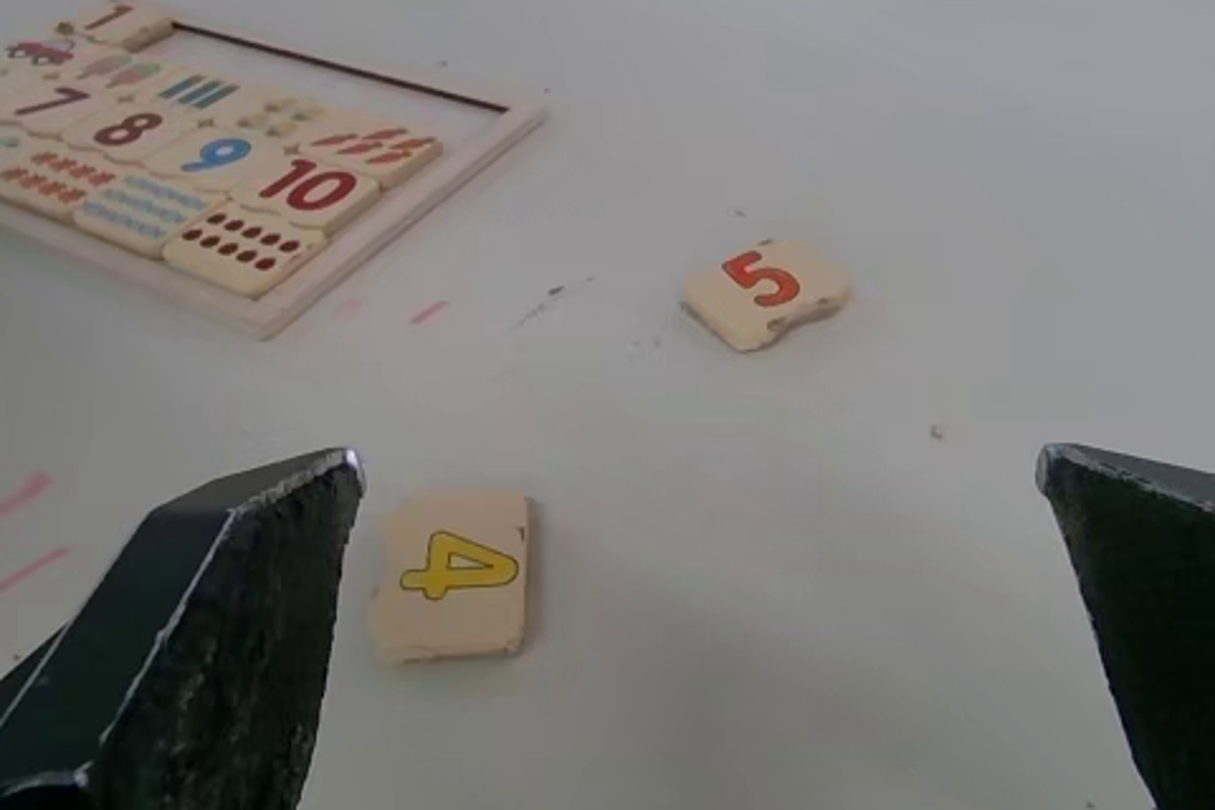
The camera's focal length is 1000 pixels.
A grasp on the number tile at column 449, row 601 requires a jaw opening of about 2.5 centimeters.
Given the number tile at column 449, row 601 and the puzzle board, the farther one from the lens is the puzzle board.
